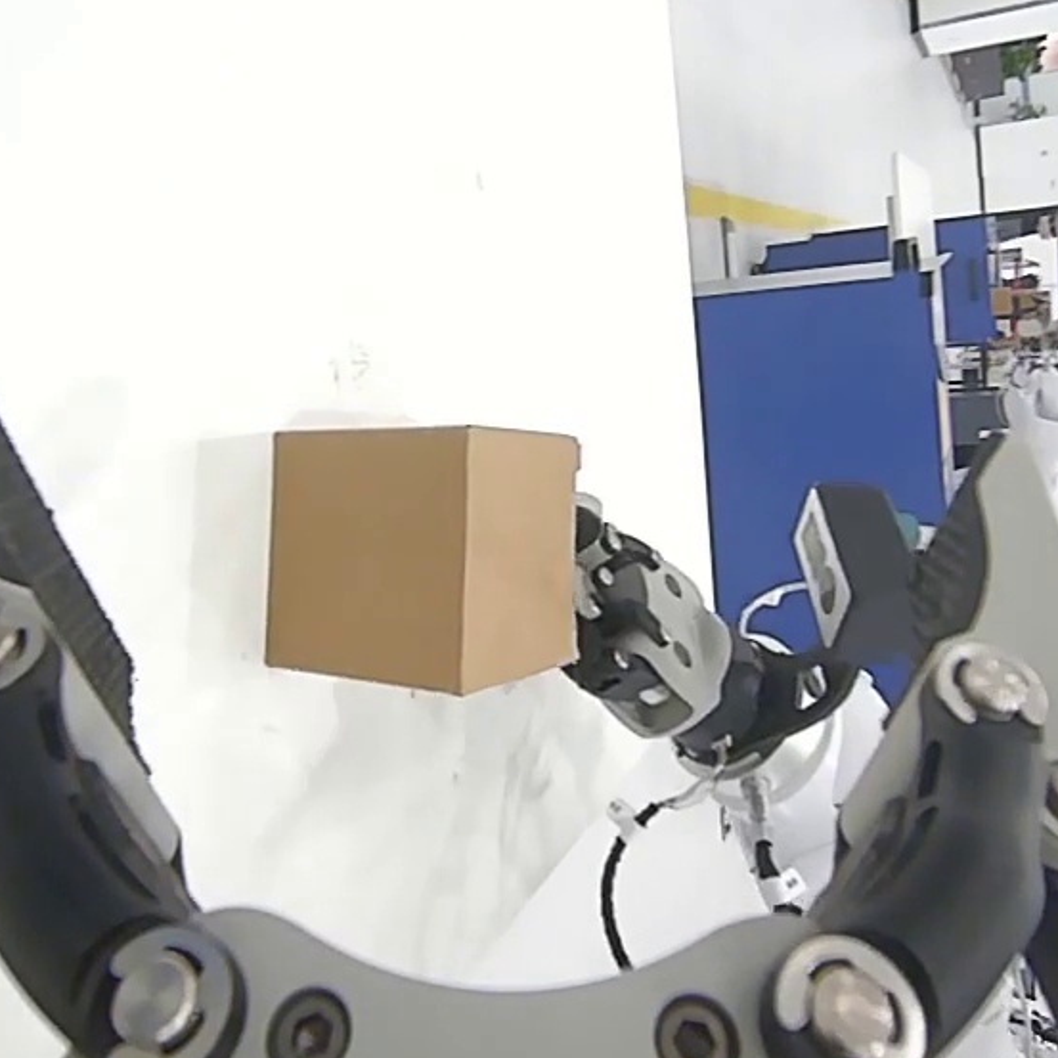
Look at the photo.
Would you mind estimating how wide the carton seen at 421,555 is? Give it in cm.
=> 10.4
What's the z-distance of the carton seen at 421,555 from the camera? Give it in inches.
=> 11.2
